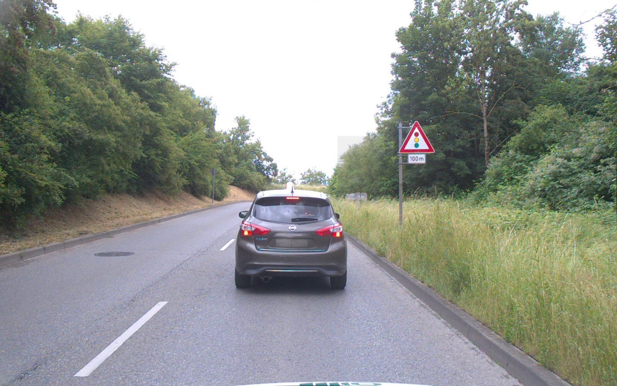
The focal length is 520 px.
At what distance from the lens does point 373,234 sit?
1380cm

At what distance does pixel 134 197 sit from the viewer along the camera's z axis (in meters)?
27.7

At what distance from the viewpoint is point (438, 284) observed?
7563mm

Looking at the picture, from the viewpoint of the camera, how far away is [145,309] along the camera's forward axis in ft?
21.6

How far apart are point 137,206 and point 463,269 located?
21.7 meters

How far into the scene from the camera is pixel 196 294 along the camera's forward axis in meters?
7.65

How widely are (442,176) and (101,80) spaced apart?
20.7 meters

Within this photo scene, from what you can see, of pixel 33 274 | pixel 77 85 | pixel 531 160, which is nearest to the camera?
pixel 33 274

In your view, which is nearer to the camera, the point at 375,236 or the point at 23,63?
the point at 375,236

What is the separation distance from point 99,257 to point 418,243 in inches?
270

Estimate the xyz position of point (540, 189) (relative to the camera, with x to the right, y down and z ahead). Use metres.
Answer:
(7.64, 0.01, 17.50)

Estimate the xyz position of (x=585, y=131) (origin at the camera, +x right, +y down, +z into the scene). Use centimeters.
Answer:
(878, -180, 1676)

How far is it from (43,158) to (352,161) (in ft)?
45.8

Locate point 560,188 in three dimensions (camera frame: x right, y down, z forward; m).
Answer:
(7.97, -0.06, 16.71)

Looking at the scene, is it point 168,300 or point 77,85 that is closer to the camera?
point 168,300

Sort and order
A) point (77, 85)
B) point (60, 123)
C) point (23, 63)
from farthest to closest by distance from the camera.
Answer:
point (77, 85), point (60, 123), point (23, 63)

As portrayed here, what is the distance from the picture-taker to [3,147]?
1123 cm

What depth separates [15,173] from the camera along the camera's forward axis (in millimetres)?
12522

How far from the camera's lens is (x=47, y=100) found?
1453cm

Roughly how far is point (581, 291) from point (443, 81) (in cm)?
2880

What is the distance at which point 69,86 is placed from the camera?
16.5 meters

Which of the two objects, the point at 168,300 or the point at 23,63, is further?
the point at 23,63

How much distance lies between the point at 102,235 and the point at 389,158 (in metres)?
24.4
